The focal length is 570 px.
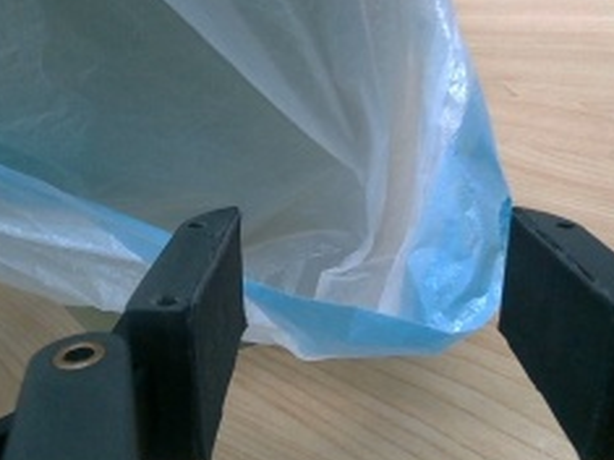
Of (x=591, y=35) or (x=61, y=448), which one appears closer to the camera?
(x=61, y=448)

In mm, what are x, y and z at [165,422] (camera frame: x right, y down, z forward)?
(-18, 25, 76)

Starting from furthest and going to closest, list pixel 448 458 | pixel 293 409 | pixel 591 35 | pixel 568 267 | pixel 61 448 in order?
pixel 591 35 > pixel 293 409 > pixel 448 458 > pixel 568 267 > pixel 61 448

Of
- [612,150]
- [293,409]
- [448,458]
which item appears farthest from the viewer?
[612,150]

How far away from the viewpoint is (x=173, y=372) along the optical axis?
0.241ft

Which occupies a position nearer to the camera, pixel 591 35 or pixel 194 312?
pixel 194 312

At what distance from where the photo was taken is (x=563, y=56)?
13.53 inches

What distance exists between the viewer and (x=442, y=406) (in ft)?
0.598

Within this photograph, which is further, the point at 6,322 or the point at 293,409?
the point at 6,322

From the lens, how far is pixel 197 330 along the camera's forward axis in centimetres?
7.4

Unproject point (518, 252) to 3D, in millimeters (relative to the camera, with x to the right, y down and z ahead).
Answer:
(36, 4, 95)

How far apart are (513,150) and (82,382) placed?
0.848 feet

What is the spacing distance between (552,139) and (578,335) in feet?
0.744

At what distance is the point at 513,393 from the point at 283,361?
0.082m

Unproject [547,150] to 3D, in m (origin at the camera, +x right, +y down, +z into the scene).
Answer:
(0.118, -0.039, 0.273)

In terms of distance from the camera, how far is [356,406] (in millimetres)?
191

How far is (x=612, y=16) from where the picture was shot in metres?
0.368

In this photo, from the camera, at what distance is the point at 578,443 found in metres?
0.077

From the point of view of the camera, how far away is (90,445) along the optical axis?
0.182 feet

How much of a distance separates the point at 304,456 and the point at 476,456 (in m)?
0.053

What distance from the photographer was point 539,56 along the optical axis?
1.152 ft

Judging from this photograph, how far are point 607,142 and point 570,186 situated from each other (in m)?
0.039
